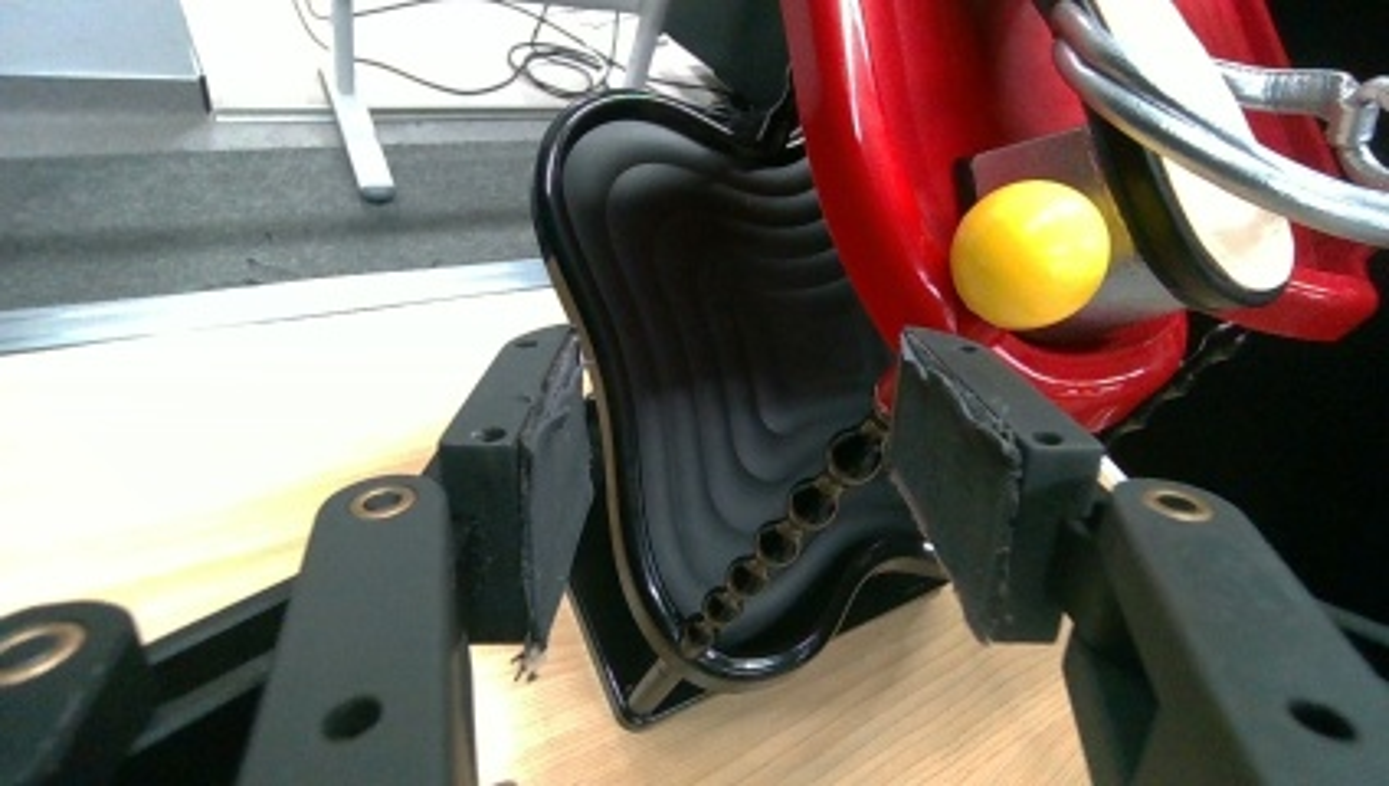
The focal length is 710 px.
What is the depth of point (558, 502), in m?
0.092
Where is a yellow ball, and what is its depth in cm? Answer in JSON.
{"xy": [1030, 250], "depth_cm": 14.5}
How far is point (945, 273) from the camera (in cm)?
16.6
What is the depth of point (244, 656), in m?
0.067
